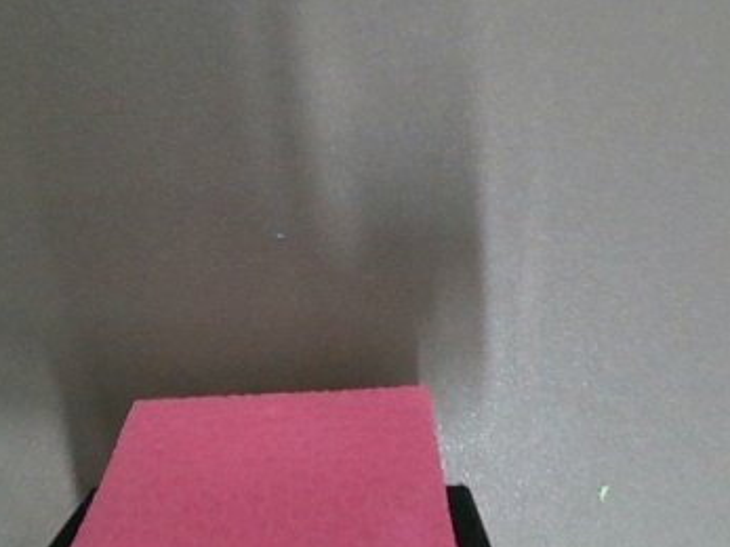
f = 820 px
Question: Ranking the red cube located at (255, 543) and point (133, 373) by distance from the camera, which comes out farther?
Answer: Point (133, 373) is more distant.

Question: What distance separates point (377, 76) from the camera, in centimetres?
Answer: It's roughly 17 centimetres from the lens.

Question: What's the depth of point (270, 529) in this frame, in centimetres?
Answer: Around 12 centimetres.

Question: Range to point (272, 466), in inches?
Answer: Somewhere near 6 inches.

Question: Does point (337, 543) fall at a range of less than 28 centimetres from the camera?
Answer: yes

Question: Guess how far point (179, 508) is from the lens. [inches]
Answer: That's 5 inches.

